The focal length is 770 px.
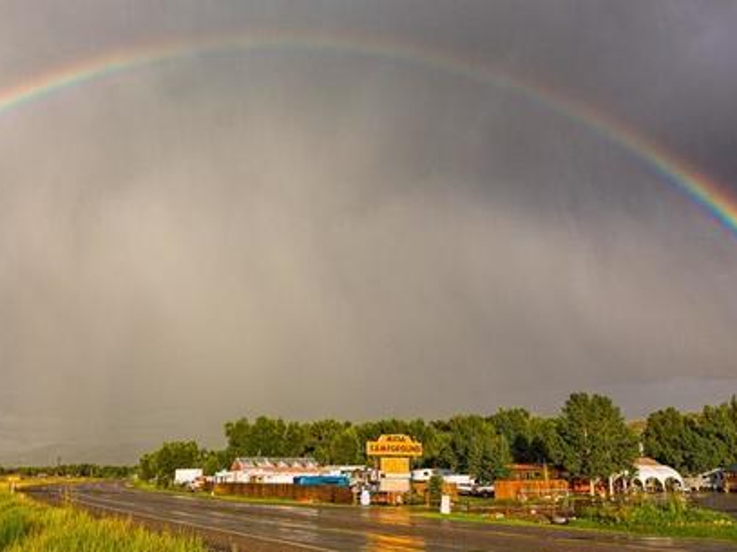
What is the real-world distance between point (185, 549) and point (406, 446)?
63.9 metres

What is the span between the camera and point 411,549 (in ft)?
95.0

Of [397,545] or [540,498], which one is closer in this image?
[397,545]

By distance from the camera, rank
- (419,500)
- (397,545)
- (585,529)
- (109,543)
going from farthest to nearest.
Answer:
(419,500)
(585,529)
(397,545)
(109,543)

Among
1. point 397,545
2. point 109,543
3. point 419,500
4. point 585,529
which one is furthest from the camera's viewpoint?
point 419,500

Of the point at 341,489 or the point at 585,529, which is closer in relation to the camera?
the point at 585,529

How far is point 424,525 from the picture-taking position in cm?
4263

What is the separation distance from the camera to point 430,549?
95.1 feet

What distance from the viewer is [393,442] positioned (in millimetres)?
78125

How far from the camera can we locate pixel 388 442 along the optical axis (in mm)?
77926

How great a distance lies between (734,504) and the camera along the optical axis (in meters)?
68.9

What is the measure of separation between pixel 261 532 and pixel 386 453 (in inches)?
1630

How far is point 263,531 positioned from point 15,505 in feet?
70.4

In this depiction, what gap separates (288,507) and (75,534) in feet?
165

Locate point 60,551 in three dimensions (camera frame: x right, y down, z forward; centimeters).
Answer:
(-708, 632, 1762)

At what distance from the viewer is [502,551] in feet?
92.9

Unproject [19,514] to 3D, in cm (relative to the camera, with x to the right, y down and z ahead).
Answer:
(-1594, 1089, 3489)

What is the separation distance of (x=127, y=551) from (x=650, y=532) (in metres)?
29.1

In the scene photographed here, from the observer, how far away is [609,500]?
205 ft

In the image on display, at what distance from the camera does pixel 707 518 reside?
1579 inches

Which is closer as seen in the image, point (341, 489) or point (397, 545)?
point (397, 545)

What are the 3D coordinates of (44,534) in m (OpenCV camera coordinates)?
(-9.01, 7.19, 21.27)

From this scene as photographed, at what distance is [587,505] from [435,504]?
14263mm
